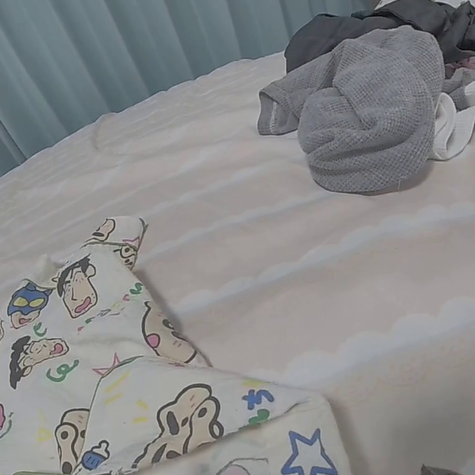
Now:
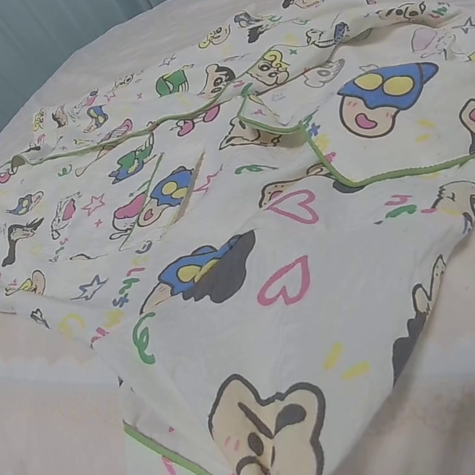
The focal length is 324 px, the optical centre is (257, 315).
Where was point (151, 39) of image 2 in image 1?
out of view
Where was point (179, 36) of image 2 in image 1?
out of view
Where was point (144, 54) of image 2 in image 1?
out of view
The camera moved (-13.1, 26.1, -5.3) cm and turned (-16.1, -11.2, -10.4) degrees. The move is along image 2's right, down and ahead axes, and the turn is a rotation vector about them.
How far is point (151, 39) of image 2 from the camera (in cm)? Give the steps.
In image 1: out of view, so can't triangulate
Depth by eye ≈ 52.5 cm
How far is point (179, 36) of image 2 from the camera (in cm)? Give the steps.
In image 1: out of view, so can't triangulate
Depth by eye ≈ 45.5 cm
